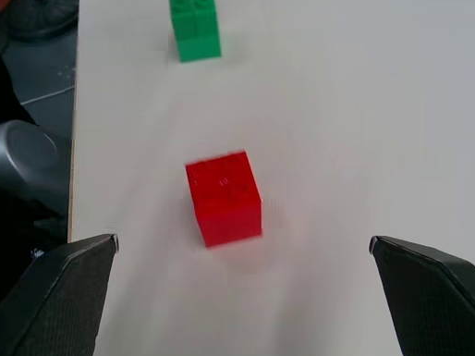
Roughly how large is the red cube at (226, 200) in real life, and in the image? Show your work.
Physical size ≈ 4.3 cm
Edges: (217, 157), (235, 239)
Size in pixels = √((235 - 217)² + (239 - 157)²) = 84 px
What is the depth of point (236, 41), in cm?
27.8
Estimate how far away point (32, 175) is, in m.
0.381
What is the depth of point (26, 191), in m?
0.378
